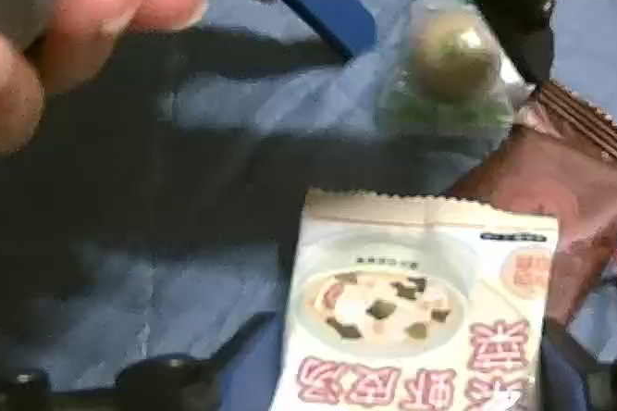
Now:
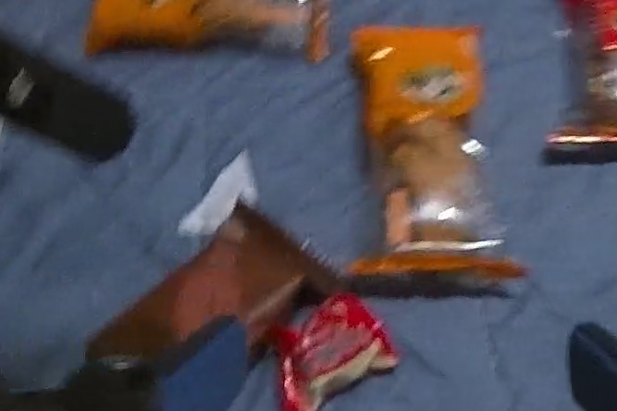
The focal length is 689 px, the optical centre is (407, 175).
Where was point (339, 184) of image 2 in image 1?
out of view
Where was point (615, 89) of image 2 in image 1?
out of view
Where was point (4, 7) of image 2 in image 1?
out of view
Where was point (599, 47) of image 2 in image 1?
out of view
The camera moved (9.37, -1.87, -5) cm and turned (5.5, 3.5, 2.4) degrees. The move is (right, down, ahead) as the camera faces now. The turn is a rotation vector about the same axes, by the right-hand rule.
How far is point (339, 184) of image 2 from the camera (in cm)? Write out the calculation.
Same point in image 1: out of view, so can't triangulate
Depth by eye: about 28.4 cm
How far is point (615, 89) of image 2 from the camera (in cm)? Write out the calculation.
Same point in image 1: out of view, so can't triangulate
Depth by eye: about 28.8 cm
